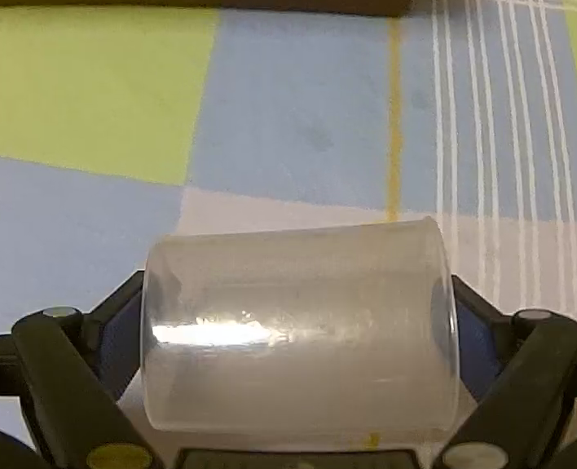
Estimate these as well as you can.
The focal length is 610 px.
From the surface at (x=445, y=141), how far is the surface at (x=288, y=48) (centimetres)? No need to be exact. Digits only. 7
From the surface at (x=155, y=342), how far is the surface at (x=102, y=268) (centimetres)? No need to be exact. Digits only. 7
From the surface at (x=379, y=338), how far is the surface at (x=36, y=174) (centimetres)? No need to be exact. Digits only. 14
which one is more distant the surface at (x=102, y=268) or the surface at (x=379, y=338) surface at (x=102, y=268)
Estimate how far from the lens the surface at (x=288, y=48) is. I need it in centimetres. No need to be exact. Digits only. 22
